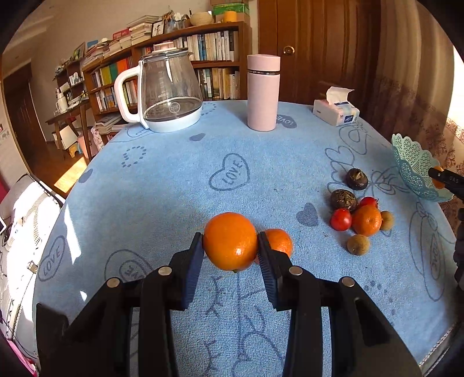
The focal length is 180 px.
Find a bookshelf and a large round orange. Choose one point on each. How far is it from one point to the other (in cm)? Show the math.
Bookshelf: at (134, 52), depth ≈ 86.8 cm
Large round orange: at (229, 236), depth ≈ 10.5 cm
Gap in the image plane ≈ 125.8 cm
Depth gap = 86.8 - 10.5 = 76.3 cm
Distance = sqrt(gap in the image plane^2 + depth gap^2) = sqrt(125.8^2 + 76.3^2) = 147.1 cm
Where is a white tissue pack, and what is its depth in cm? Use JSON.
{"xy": [335, 110], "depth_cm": 36.9}
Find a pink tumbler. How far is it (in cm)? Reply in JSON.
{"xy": [263, 67], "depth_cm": 26.3}
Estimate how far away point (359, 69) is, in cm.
74.5
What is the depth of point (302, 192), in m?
0.235
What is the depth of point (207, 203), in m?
0.226
